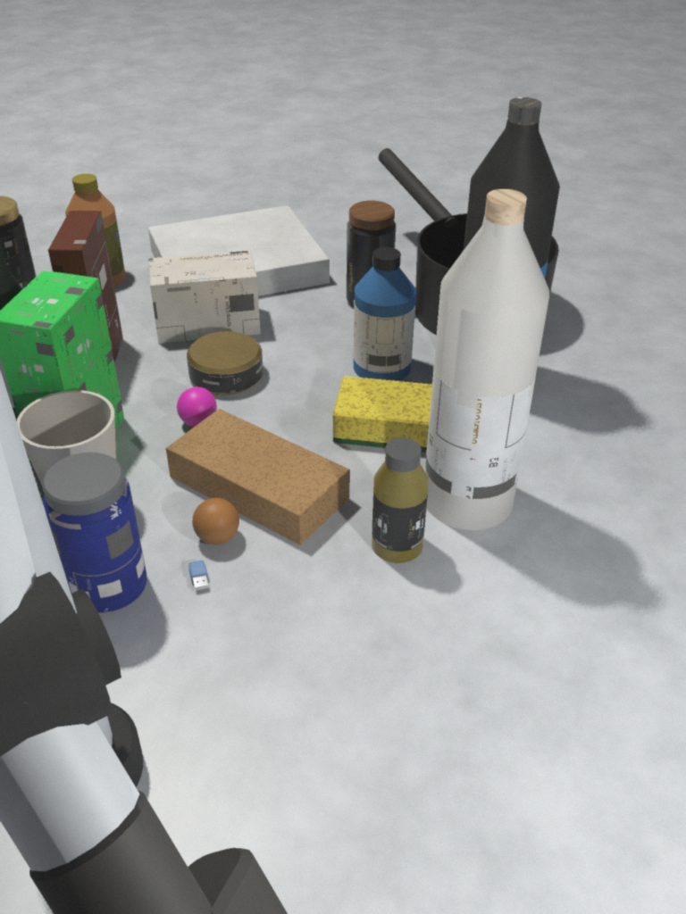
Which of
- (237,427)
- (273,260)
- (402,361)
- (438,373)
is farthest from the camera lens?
(273,260)

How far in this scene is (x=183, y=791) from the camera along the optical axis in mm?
654

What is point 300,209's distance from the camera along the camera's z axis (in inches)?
54.75

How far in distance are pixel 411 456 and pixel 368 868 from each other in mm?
318

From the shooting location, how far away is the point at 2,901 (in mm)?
594

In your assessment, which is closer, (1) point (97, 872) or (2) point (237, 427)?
(1) point (97, 872)

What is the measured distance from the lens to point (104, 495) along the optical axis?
27.69 inches

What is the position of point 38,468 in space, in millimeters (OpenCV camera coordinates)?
(-271, 10, 814)

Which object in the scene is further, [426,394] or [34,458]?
[426,394]

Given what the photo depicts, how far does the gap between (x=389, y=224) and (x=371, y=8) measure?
4.759 feet

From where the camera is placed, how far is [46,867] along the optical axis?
13.71 inches

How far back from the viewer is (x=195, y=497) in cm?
89.2

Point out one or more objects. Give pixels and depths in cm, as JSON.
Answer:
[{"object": "bottle", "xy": [384, 319], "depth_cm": 98.7}, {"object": "can", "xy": [225, 362], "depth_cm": 101.0}]

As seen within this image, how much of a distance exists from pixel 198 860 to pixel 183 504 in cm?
48.2

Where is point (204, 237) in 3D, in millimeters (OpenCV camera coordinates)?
(-188, -297, 1236)

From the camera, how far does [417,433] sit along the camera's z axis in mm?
932

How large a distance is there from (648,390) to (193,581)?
0.56 m

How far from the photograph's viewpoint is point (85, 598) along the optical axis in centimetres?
57.6
